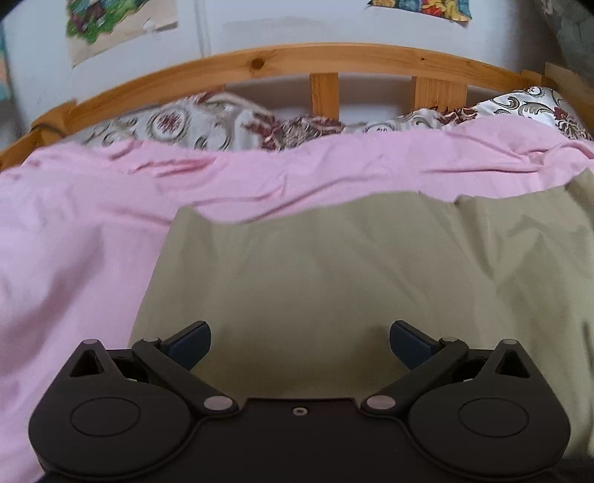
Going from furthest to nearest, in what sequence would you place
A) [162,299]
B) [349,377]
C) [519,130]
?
[519,130] > [162,299] > [349,377]

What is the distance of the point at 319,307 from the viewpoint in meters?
0.194

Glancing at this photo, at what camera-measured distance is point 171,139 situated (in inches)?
12.68

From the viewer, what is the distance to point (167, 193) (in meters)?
0.268

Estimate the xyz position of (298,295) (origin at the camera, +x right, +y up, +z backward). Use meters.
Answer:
(-0.004, -0.030, -0.204)

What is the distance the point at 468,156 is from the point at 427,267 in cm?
21.7

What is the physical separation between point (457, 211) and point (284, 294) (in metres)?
0.196

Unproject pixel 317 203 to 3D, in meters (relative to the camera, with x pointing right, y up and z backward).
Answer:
(0.014, 0.054, -0.283)

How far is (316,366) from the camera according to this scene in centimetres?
16.8

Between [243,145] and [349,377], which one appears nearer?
[349,377]

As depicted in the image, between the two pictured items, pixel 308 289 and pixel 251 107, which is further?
pixel 251 107

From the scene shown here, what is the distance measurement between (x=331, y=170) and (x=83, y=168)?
29.8 centimetres

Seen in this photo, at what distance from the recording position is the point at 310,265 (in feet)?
0.720

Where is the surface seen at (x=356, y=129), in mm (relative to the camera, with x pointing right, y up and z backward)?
(84, 201, -404)

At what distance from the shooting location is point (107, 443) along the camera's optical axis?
0.036 m

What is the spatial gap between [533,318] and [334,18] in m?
0.527

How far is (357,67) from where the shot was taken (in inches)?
14.49

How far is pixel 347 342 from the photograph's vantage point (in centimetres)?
17.5

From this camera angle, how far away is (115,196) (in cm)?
22.4

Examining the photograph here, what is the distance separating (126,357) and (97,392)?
0.030 metres

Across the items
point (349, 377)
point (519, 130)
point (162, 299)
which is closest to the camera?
point (349, 377)

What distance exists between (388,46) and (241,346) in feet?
1.581

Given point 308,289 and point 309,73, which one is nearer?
point 308,289
